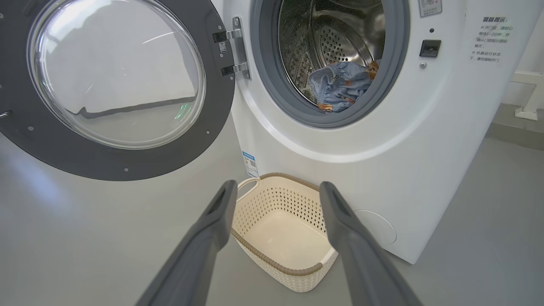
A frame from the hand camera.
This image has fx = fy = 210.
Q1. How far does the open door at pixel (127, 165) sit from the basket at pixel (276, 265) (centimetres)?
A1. 38.6 centimetres.

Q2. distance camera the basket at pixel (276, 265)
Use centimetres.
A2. 36.4 centimetres.

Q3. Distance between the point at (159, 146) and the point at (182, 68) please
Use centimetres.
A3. 18.4 centimetres.

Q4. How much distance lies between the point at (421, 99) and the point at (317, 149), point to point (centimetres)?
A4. 23.4 centimetres.

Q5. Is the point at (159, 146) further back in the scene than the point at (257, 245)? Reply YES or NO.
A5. NO.

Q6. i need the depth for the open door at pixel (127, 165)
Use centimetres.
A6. 46.2 centimetres.

